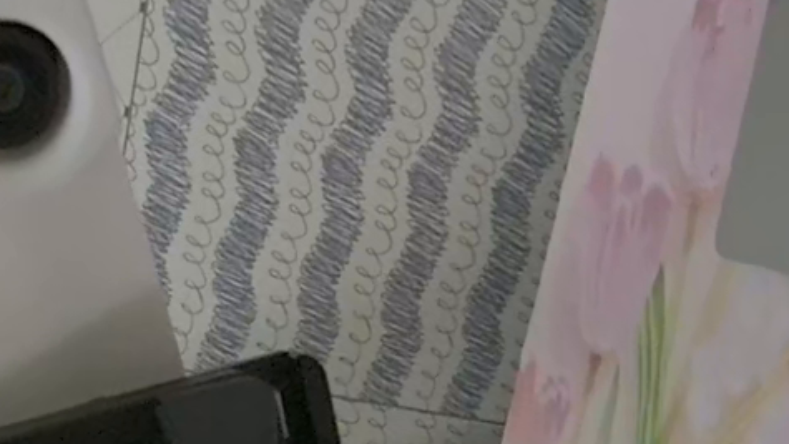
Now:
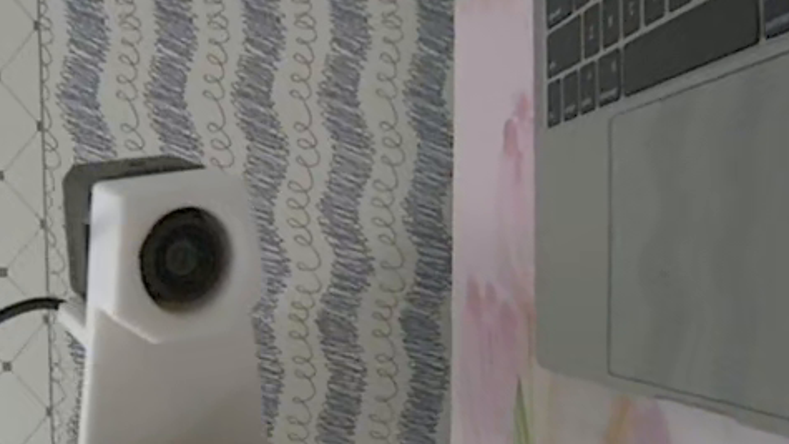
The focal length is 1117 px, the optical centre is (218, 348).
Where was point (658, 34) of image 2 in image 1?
out of view
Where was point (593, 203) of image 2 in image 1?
out of view
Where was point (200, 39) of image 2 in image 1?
out of view
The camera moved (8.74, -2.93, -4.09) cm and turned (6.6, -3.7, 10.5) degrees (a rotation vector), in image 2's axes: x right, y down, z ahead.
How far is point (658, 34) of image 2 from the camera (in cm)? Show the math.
Same point in image 1: out of view, so can't triangulate
Depth by eye ~ 35.3 cm
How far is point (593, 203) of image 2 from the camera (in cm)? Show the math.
Same point in image 1: out of view, so can't triangulate
Depth by eye ~ 41.7 cm
